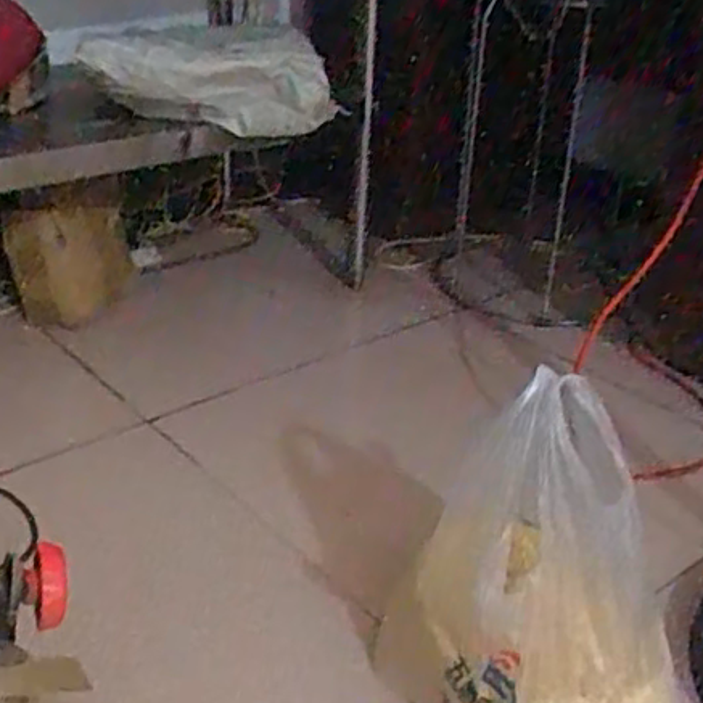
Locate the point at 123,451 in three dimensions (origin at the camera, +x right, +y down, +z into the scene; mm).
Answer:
(-303, 132, 1221)

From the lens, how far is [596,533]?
0.70 metres

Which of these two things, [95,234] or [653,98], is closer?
[653,98]

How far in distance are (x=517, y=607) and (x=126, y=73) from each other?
2.970ft

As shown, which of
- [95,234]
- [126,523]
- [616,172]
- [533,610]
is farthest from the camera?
[95,234]

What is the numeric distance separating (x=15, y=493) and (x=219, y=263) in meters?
0.71

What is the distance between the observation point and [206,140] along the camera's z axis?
150.1cm

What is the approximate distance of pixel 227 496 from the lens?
1137mm

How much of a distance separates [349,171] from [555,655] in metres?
1.05

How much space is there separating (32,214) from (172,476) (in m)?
0.59

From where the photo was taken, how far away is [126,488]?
3.762ft

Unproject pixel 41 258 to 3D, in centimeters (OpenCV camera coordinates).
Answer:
(-52.6, -15.8, 156.6)

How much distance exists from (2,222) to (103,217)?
0.21 m

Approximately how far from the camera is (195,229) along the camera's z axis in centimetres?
173.6

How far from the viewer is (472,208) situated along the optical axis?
146.2 centimetres

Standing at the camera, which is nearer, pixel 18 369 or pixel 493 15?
pixel 493 15

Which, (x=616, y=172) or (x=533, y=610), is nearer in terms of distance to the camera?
(x=533, y=610)

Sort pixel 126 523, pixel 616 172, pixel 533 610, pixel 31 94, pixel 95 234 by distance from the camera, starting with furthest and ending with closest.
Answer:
pixel 95 234
pixel 31 94
pixel 616 172
pixel 126 523
pixel 533 610

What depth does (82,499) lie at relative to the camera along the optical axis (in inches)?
44.47

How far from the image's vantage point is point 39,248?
155.5 centimetres

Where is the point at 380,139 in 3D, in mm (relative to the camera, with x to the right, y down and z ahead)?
(46, -339, 1503)

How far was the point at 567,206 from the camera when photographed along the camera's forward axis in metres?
1.33

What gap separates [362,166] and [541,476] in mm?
969
